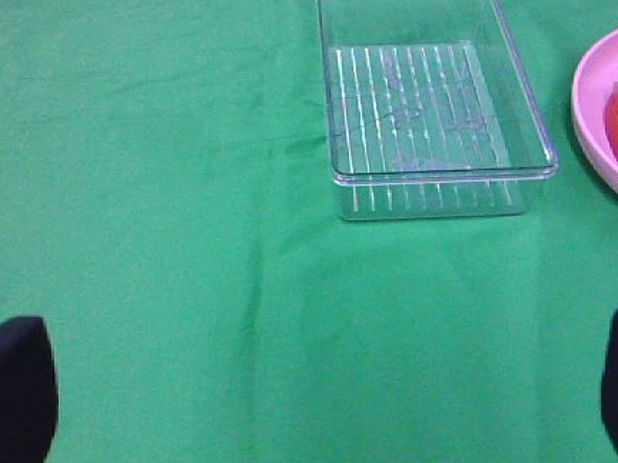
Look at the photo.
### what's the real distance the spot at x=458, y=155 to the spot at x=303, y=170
106mm.

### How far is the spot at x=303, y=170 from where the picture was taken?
469mm.

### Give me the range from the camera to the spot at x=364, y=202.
431mm.

